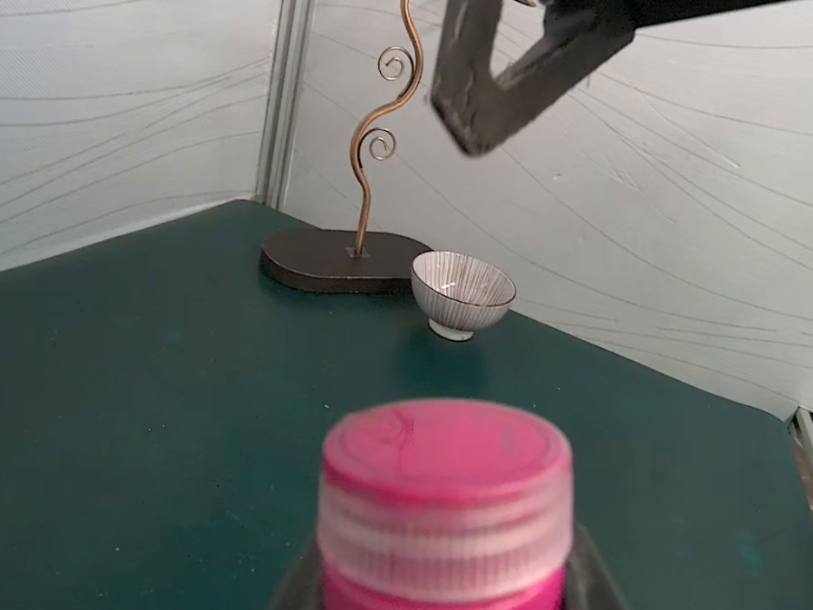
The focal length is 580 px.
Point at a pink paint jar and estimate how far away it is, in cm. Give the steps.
Position in the image: (447, 479)
Edge pixels: (323, 579), (562, 579)
Span in pixels = 562 - 323 = 239 px
Actual span ≈ 3.1 cm
Distance from the camera = focal length × actual span / span in pixels = 580 × 3.1 / 239 = 7.5 cm
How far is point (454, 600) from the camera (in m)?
0.068
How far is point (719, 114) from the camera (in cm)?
63.3
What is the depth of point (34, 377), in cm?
41.2
